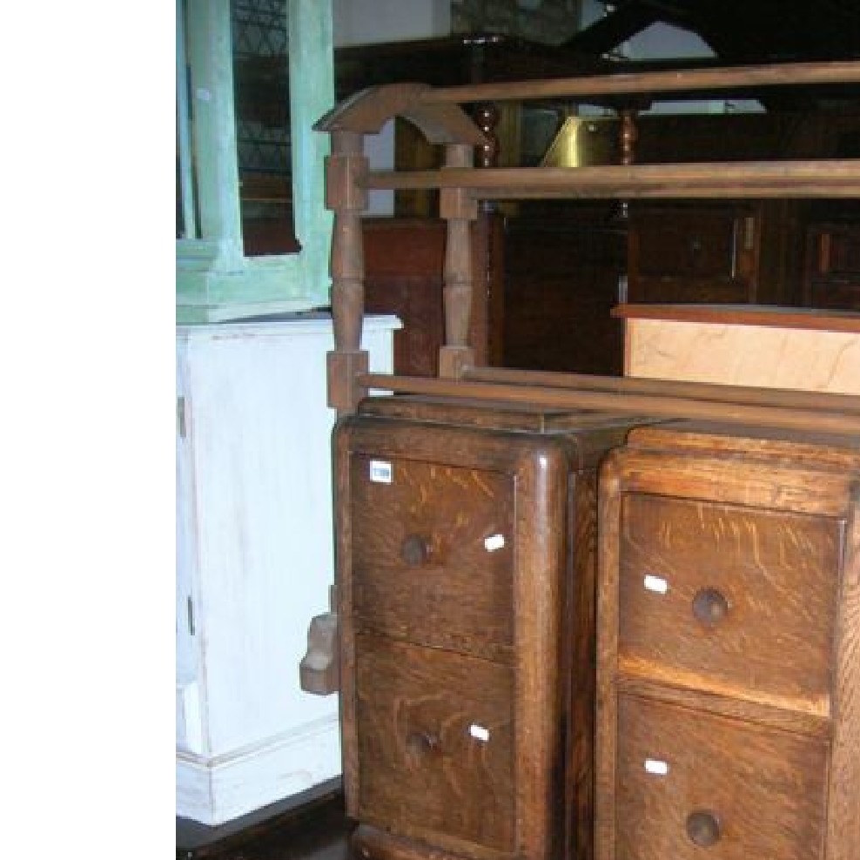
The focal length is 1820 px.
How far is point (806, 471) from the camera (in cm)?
161.4
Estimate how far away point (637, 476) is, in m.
1.695
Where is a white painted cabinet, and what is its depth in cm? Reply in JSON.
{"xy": [254, 557], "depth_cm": 218.3}
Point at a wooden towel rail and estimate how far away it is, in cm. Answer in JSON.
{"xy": [841, 177], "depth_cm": 174.0}
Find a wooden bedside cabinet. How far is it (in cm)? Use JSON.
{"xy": [773, 722], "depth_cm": 167.8}
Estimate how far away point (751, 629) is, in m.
1.667
